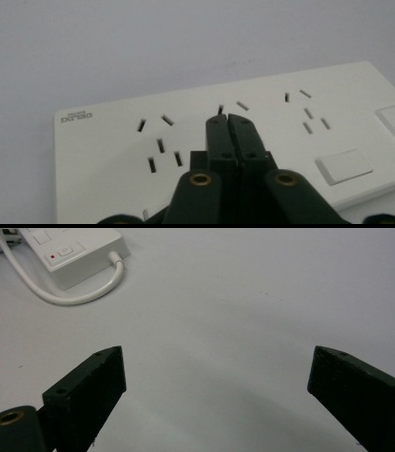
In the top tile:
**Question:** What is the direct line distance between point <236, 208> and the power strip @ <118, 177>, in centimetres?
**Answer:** approx 6.0 cm

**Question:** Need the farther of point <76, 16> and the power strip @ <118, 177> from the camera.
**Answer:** The farther one is point <76, 16>.

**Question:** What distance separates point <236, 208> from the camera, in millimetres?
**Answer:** Maybe 80 mm.

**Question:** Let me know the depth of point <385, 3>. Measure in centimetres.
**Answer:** 31.0 cm.

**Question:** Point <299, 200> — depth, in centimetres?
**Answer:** 6.4 cm from the camera.

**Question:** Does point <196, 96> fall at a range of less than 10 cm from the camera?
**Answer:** Nope.

